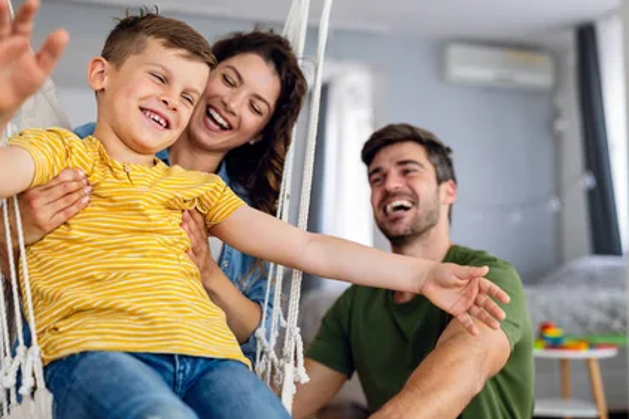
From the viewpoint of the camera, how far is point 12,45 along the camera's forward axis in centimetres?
81

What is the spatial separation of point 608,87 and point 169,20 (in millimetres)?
4314

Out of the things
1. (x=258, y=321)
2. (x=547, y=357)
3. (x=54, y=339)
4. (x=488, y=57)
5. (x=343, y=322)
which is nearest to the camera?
(x=54, y=339)

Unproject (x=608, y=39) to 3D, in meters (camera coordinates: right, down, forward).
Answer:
(1.84, -1.06, 4.85)

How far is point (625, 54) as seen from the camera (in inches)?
118

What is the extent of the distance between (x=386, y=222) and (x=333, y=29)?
3.52m

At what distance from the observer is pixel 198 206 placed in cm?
120

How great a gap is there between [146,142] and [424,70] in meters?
4.33

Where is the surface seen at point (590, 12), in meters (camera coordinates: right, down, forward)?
(1.70, -1.21, 4.76)

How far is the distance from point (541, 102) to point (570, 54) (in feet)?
1.28

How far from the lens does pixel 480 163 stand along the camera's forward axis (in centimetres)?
547

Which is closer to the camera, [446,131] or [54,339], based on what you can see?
[54,339]

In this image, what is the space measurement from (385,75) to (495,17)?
801mm

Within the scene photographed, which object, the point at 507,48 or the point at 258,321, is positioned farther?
the point at 507,48

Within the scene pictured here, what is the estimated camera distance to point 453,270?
1135 mm

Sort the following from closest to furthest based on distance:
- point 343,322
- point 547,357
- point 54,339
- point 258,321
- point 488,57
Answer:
point 54,339
point 258,321
point 343,322
point 547,357
point 488,57

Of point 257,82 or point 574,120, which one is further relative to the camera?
point 574,120

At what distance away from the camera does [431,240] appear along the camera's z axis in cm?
169

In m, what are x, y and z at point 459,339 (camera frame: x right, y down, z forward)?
(0.24, 0.21, 1.26)

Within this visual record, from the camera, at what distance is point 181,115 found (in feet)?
3.85

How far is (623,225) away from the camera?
4.91 meters

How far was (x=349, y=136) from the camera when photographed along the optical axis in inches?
235

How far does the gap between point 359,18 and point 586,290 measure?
2179 mm
